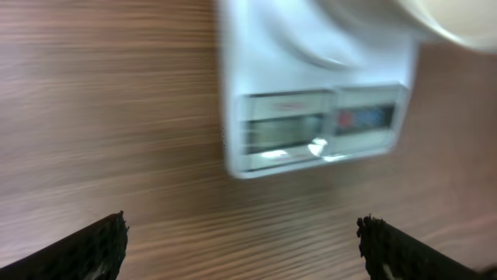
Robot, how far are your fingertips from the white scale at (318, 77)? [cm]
around 12.0 cm
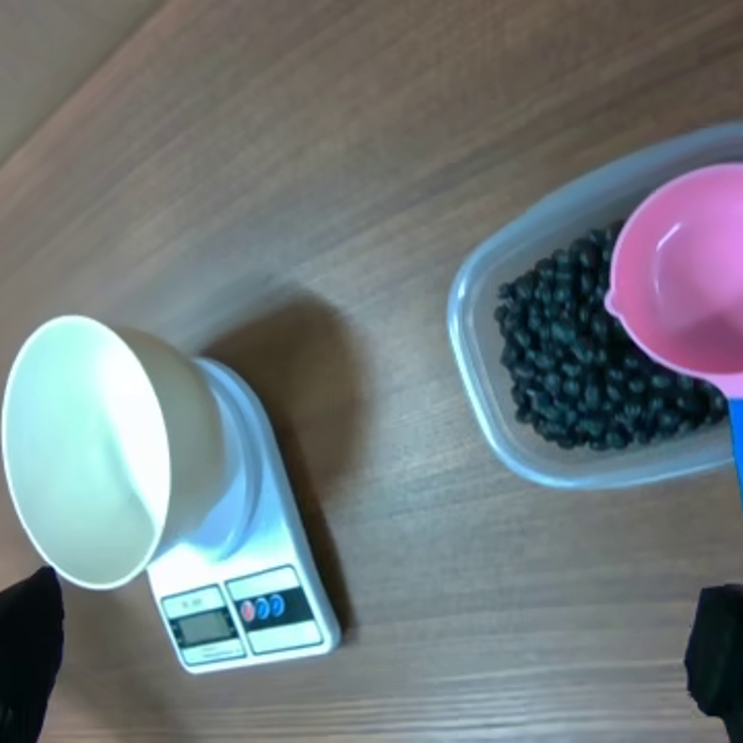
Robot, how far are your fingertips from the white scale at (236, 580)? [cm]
around 38.7 cm
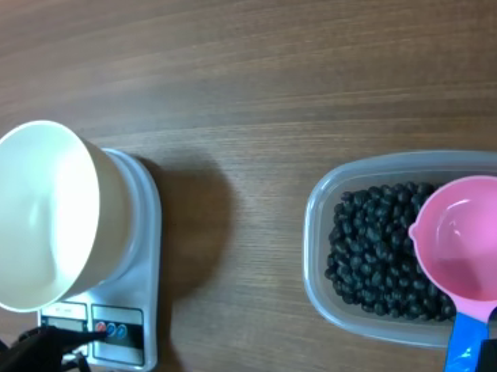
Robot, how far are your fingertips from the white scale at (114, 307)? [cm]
around 37.8 cm
